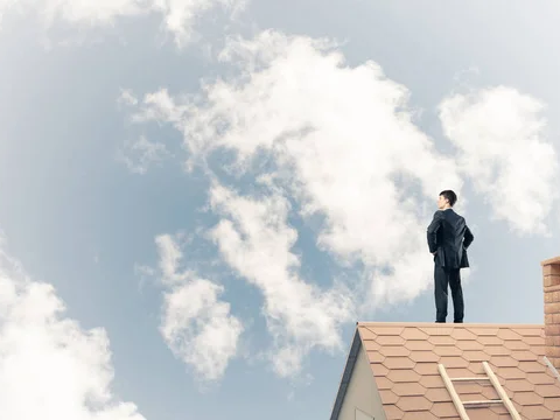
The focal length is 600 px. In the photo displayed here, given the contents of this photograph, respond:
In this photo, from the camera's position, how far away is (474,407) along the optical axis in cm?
871

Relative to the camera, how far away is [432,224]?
39.9ft

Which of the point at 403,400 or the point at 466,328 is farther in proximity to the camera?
the point at 466,328

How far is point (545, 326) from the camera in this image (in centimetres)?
1027

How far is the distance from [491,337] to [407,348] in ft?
5.88

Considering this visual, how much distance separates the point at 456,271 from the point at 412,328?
9.06 ft

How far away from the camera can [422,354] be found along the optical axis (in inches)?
371

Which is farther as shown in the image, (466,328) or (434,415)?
(466,328)

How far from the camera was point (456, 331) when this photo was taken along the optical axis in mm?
10170

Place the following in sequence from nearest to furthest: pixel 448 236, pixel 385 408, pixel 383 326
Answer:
1. pixel 385 408
2. pixel 383 326
3. pixel 448 236

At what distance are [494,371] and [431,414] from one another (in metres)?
1.66

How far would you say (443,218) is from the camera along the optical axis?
1214cm

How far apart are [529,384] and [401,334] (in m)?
2.11

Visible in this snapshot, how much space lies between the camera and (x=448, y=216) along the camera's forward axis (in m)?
12.2

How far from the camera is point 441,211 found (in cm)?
1222

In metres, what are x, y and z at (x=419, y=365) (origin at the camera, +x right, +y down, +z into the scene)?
(2.14, 2.38, 9.18)

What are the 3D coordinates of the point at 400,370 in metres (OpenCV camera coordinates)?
(1.81, 2.40, 8.98)

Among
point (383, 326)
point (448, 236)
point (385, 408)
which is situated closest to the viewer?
point (385, 408)

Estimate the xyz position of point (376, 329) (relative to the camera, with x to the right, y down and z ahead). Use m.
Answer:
(1.55, 1.92, 9.67)

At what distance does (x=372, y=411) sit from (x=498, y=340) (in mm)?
2731

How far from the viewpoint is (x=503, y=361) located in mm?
9738

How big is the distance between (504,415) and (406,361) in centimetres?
157

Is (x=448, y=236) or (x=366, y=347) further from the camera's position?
(x=448, y=236)
